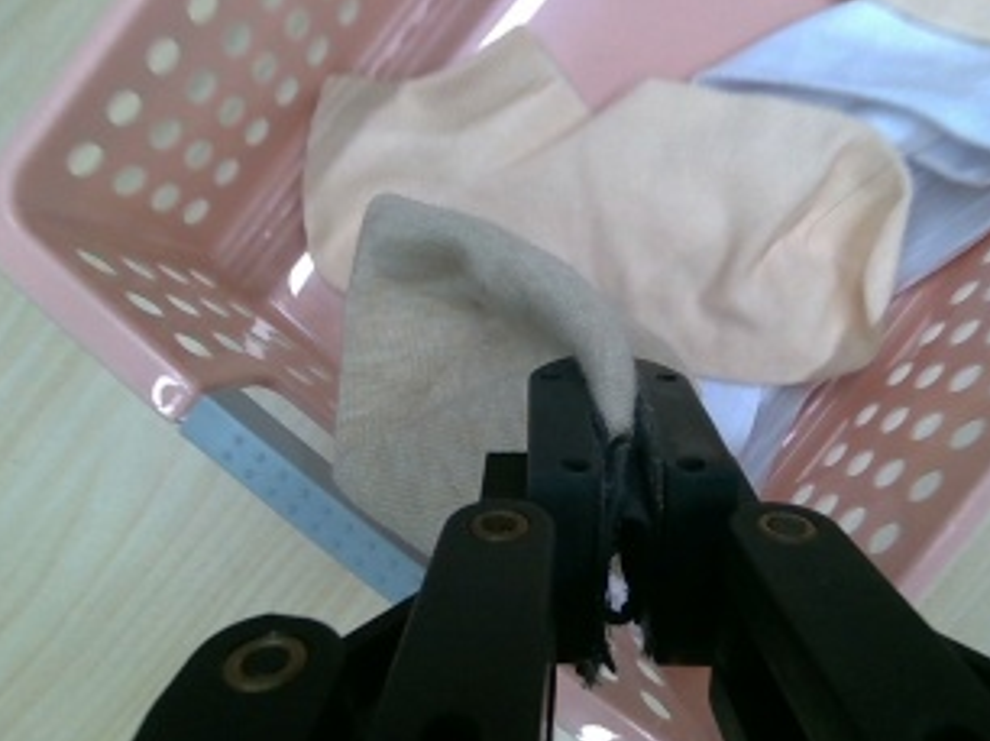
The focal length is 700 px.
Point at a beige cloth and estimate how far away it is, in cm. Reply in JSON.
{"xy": [716, 199], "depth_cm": 20.2}
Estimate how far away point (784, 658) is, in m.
0.06
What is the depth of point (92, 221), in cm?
17.2
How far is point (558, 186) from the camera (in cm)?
21.3
